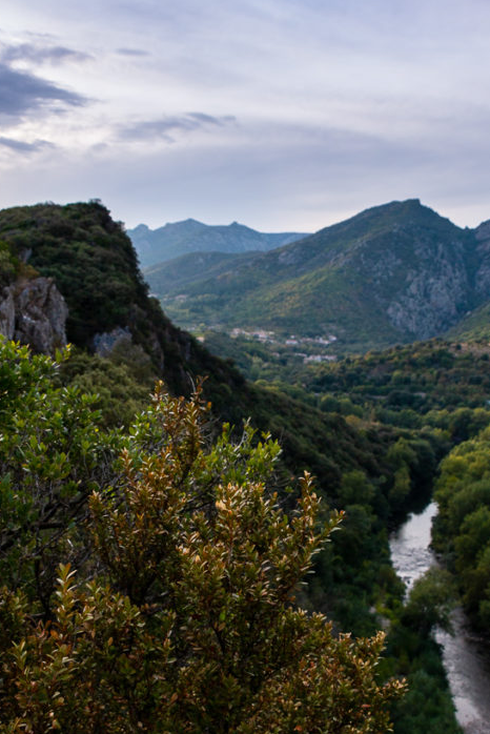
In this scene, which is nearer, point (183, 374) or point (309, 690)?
point (309, 690)

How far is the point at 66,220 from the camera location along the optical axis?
59.2 m

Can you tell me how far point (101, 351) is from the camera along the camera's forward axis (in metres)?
40.5

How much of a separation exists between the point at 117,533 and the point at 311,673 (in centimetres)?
254

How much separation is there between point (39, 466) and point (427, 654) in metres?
34.6

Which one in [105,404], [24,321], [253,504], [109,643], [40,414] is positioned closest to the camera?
[109,643]

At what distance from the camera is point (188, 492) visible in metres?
7.27

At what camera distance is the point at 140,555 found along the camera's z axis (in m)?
5.58

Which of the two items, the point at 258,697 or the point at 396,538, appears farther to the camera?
the point at 396,538

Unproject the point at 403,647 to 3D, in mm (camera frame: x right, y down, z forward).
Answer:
(9975, 17758, 34677)

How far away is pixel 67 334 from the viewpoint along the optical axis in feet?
129

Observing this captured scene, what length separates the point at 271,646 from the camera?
5.23m

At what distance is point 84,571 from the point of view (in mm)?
8197

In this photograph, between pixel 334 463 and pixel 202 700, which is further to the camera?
pixel 334 463

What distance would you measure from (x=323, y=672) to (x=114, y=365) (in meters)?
27.2

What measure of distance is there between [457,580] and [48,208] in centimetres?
5919

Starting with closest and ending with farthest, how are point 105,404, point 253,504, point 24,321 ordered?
point 253,504 → point 105,404 → point 24,321

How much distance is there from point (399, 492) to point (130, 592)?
6752cm

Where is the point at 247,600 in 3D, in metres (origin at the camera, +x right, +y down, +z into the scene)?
(0.02, 2.15, 5.01)

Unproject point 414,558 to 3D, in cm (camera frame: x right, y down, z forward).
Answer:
(1665, 1896, 5443)

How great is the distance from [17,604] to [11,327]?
25.6m

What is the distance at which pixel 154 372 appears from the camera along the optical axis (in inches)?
1686

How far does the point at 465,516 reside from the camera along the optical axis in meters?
50.8
